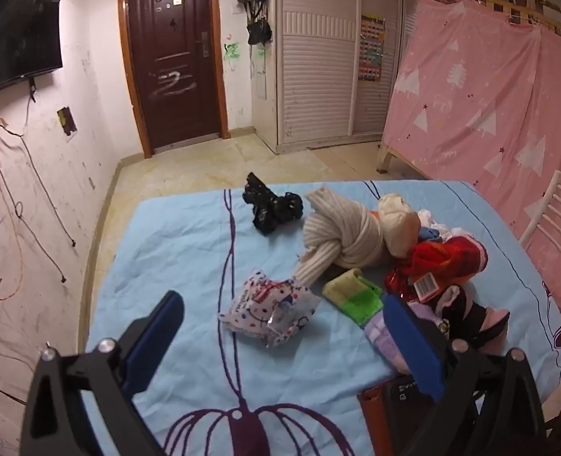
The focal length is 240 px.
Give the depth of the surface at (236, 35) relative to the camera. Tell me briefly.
Maybe 170 cm.
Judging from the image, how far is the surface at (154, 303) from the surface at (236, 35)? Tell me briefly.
~239 cm
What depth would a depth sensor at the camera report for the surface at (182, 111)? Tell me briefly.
Somewhere near 204 cm.
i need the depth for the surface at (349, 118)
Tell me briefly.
Around 209 cm.
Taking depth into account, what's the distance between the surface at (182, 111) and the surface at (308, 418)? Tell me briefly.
250 cm or so.
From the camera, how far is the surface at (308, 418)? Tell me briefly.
Maybe 13 cm.
